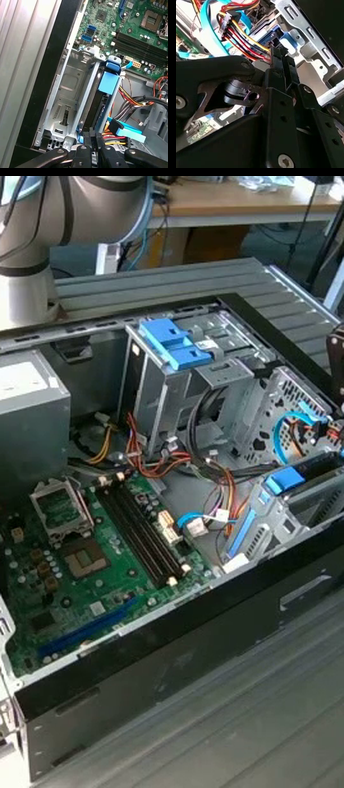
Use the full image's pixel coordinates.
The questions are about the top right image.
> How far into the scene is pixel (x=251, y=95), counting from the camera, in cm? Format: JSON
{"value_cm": 11}
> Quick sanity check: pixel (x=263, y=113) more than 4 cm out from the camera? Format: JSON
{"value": true}
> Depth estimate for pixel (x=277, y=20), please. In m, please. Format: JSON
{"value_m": 0.20}
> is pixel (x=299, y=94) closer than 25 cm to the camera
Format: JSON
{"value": true}
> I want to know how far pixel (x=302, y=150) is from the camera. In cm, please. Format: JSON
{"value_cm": 8}
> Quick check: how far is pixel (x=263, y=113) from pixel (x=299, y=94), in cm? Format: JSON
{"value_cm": 4}
